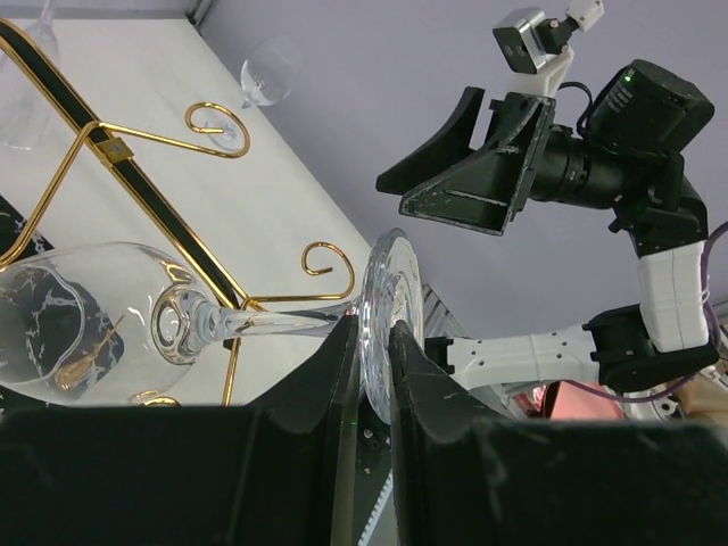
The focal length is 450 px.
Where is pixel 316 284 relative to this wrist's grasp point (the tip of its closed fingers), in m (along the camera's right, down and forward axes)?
(-0.090, 0.000, 0.598)

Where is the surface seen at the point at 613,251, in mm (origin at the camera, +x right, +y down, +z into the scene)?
(427, -38, 773)

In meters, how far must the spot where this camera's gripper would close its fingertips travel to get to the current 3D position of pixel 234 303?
0.183

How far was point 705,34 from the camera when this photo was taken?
0.579 meters

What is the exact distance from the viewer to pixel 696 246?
0.409m

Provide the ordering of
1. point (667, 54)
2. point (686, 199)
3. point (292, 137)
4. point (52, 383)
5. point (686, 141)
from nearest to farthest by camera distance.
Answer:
point (52, 383) → point (686, 141) → point (686, 199) → point (667, 54) → point (292, 137)

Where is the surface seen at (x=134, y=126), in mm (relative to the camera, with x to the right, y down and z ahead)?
(-342, -214, 642)

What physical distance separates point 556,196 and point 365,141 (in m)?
0.564

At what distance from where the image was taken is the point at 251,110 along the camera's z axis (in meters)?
0.846

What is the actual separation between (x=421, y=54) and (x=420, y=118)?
0.108 m

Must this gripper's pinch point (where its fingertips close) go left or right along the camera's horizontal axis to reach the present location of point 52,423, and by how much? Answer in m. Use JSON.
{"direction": "left", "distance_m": 0.025}

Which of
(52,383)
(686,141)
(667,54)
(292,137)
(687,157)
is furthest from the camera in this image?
(292,137)

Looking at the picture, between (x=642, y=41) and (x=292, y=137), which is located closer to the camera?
(x=642, y=41)

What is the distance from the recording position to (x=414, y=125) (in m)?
0.821

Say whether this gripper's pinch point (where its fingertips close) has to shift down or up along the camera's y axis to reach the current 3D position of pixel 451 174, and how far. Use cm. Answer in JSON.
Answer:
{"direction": "up", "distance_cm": 9.1}

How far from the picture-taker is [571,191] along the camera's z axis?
37.3 centimetres

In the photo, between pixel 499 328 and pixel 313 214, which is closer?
pixel 313 214

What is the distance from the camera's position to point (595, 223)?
76.3 centimetres

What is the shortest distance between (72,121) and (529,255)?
2.456 ft

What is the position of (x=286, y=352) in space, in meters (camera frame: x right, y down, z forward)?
(-0.121, 0.113, 0.641)

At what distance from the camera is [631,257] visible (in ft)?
2.512

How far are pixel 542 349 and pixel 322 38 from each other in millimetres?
667

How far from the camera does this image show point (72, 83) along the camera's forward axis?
0.604m

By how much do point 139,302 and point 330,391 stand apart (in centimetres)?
12.2

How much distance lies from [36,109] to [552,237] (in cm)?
80.1

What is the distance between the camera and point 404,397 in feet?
0.277

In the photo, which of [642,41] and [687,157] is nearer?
[642,41]
